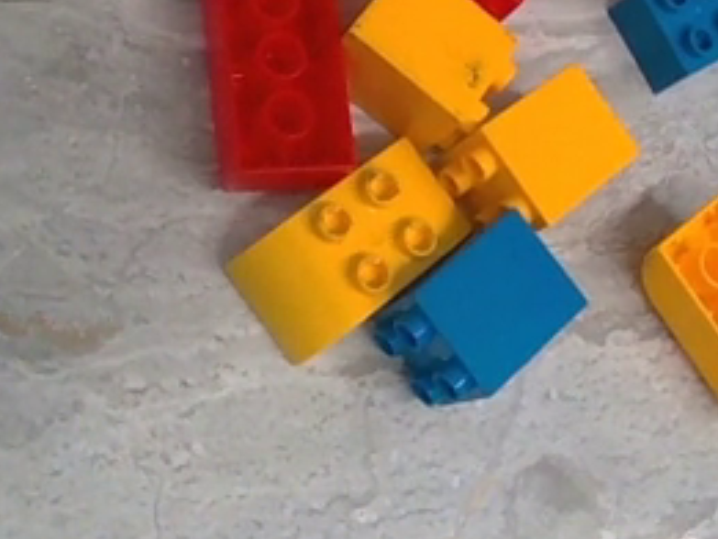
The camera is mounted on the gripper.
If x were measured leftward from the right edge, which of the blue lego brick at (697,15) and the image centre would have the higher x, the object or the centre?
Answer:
The centre.
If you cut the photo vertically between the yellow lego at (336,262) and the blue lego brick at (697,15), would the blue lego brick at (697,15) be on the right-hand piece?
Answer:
Yes.
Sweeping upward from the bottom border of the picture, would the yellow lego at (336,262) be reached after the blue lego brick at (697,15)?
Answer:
No.
